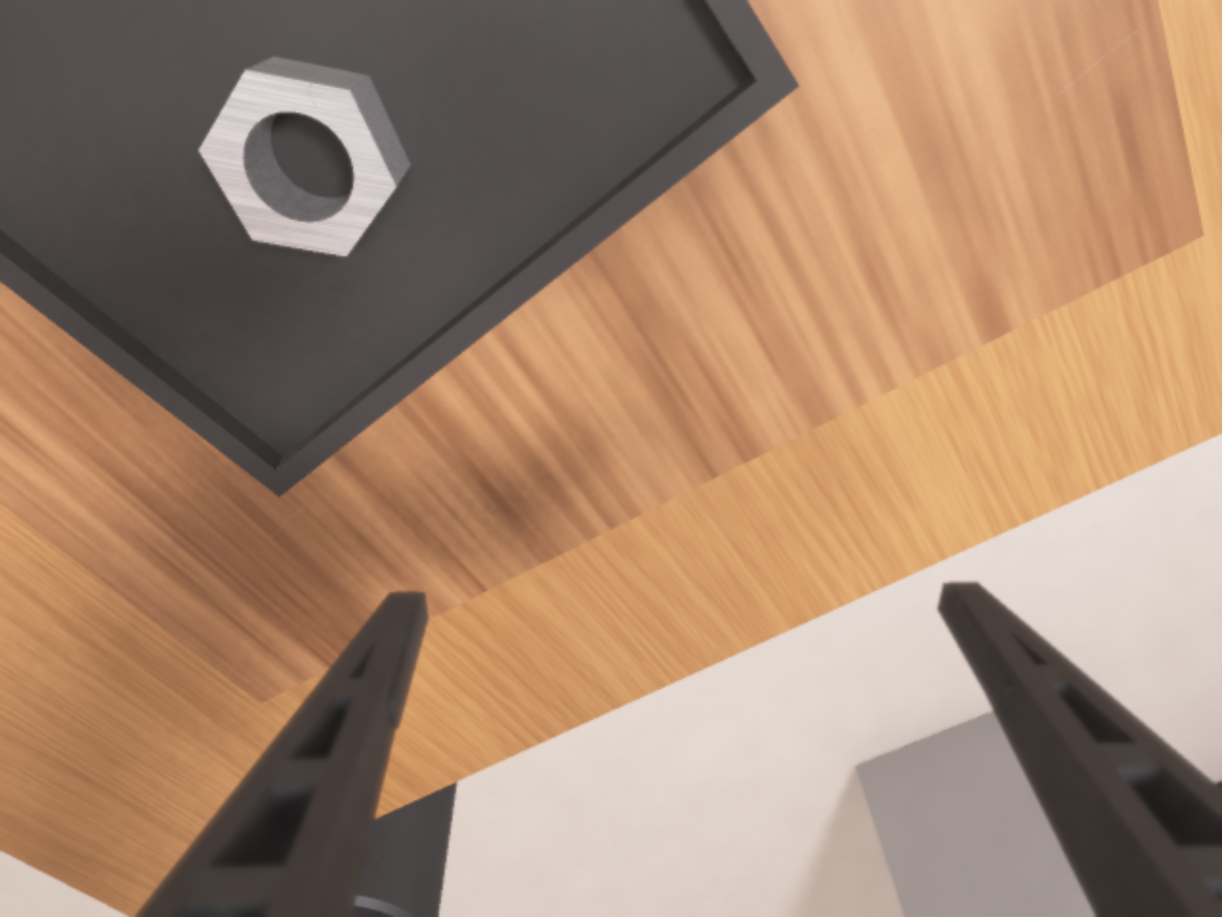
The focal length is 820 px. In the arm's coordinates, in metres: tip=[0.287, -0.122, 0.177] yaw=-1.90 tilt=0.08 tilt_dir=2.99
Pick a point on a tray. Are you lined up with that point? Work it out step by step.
Tray: pixel (445, 253)
Going straight down, the gripper lands at: (631, 260)
Offset right in the picture ≈ -0.051 m
Offset up in the picture ≈ 0.004 m
Picture right, in the arm's axes = (cos(yaw), sin(yaw)) = (cos(-1.90), sin(-1.90)) = (-0.323, -0.946)
Picture up, in the arm's axes = (-sin(yaw), cos(yaw)) = (0.946, -0.323)
Move = offset right × picture right + offset up × picture up = -0.051 × (-0.323, -0.946) + 0.004 × (0.946, -0.323) = (0.020, 0.047) m
Goal = tip + move = (0.287, -0.122) + (0.020, 0.047) = (0.307, -0.075) m
Length of the move = √(0.020² + 0.047²) = 0.051 m
Lined up (within 0.02 m)? 0.051 ≥ 0.02, so no
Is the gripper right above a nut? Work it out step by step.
Nut: pixel (266, 182)
Going straight down, the gripper lands at: (631, 260)
Offset right in the picture ≈ -0.090 m
Offset up in the picture ≈ 0.026 m
Picture right, in the arm's axes = (cos(yaw), sin(yaw)) = (cos(-1.90), sin(-1.90)) = (-0.323, -0.946)
Picture up, in the arm's axes = (-sin(yaw), cos(yaw)) = (0.946, -0.323)
Move = offset right × picture right + offset up × picture up = -0.090 × (-0.323, -0.946) + 0.026 × (0.946, -0.323) = (0.054, 0.077) m
Goal = tip + move = (0.287, -0.122) + (0.054, 0.077) = (0.341, -0.045) m
Length of the move = √(0.054² + 0.077²) = 0.094 m
Lined up (within 0.02 m)? 0.094 ≥ 0.02, so no
